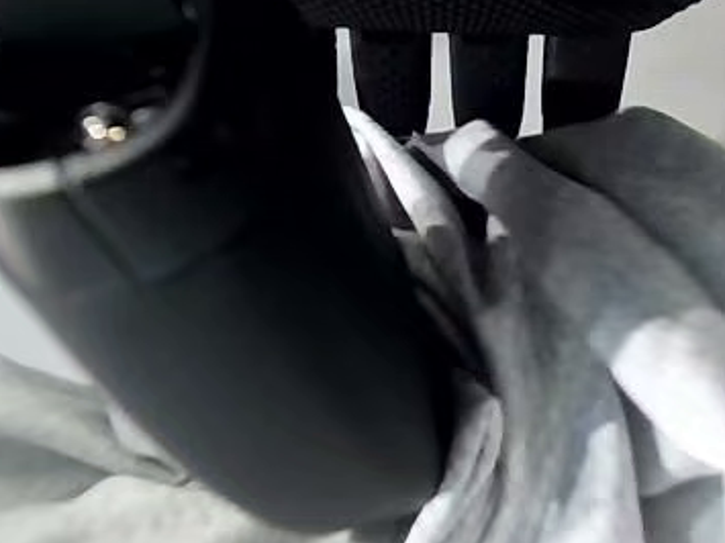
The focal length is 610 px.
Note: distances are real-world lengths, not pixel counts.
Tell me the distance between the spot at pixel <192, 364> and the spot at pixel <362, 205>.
2.4 cm

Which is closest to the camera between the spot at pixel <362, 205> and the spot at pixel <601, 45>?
the spot at pixel <362, 205>

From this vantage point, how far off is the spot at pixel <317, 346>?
6.8 cm

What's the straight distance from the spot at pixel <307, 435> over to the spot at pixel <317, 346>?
1.2 cm

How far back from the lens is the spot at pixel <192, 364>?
6.7 cm

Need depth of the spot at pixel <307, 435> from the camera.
7.4 cm

